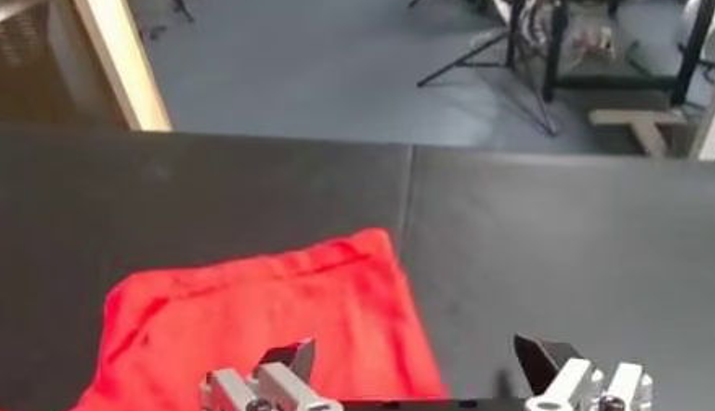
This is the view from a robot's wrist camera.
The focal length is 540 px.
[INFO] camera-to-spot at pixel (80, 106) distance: 109 centimeters
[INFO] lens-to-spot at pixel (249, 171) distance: 36 centimeters
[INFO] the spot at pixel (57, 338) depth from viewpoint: 26 centimeters
